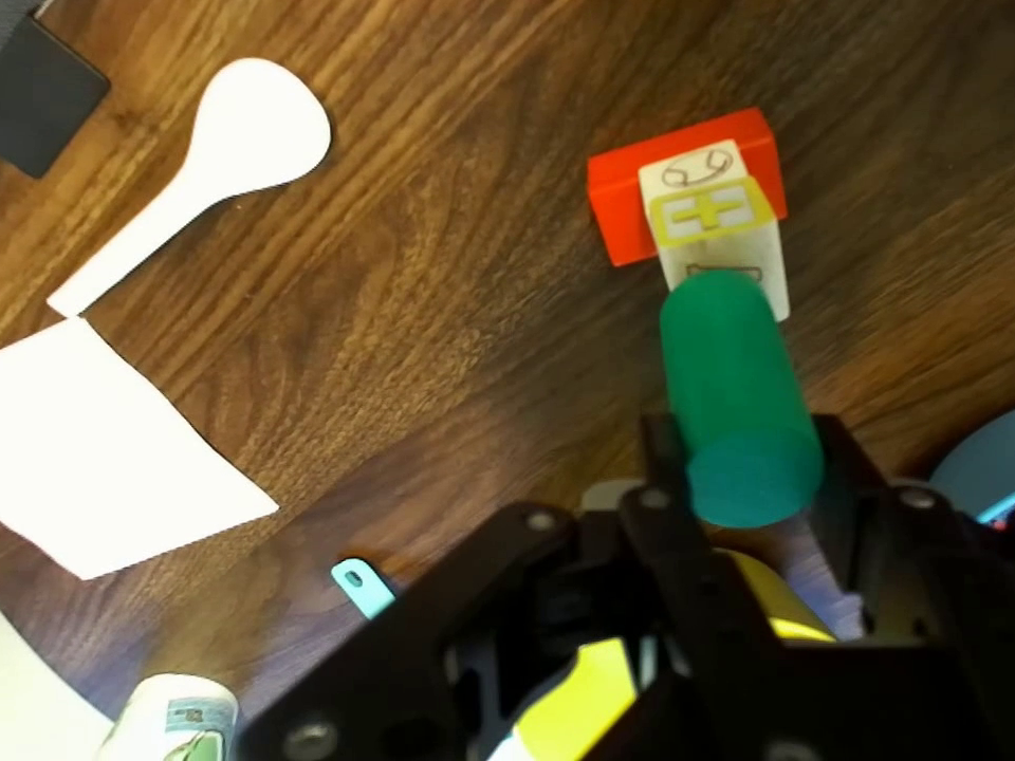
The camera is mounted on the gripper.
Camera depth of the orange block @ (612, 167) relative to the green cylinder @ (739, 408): farther.
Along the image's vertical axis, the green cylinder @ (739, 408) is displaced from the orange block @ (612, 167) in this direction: down.
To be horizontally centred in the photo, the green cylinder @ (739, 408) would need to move left.
